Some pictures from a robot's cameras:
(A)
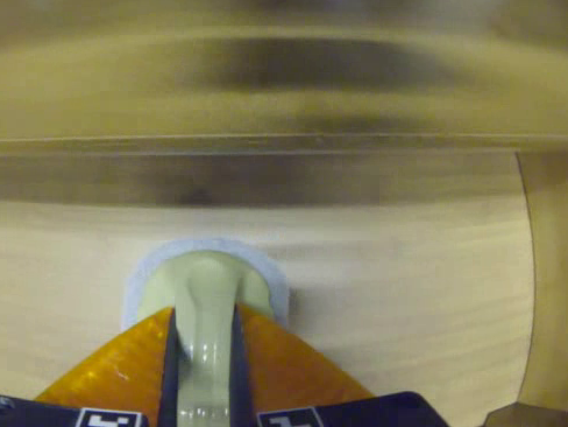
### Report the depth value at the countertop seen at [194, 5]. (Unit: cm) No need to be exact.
roughly 12 cm

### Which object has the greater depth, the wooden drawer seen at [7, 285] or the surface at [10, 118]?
the wooden drawer seen at [7, 285]

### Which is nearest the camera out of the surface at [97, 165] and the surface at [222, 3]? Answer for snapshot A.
the surface at [222, 3]

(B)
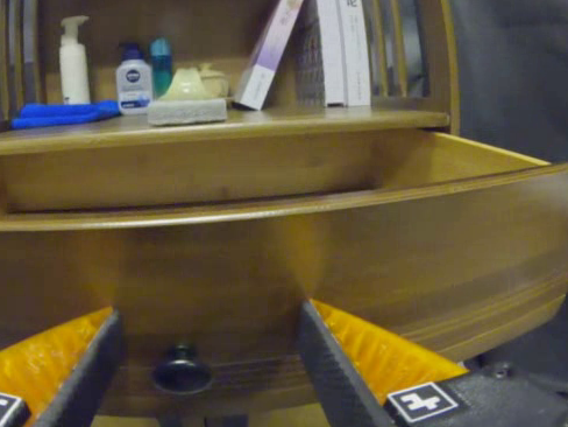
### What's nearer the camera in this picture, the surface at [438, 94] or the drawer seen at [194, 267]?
the drawer seen at [194, 267]

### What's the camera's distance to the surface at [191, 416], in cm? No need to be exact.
roughly 17 cm

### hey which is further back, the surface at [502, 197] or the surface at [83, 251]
the surface at [502, 197]

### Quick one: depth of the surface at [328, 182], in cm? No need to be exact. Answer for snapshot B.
roughly 44 cm

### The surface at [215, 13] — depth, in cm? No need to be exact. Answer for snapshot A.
roughly 12 cm

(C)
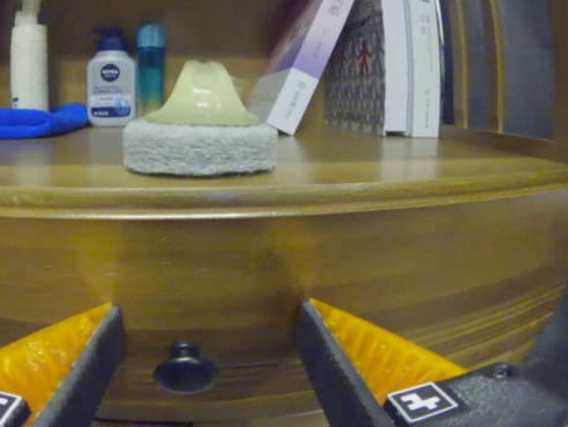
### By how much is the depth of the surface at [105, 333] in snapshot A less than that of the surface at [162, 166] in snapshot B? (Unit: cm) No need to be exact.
20 cm

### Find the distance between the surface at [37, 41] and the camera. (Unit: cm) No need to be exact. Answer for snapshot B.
roughly 47 cm

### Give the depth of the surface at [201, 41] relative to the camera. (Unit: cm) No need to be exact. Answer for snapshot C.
roughly 41 cm

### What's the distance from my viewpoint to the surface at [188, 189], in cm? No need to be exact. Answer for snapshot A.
roughly 22 cm

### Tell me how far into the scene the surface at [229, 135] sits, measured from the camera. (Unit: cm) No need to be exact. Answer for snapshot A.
roughly 11 cm

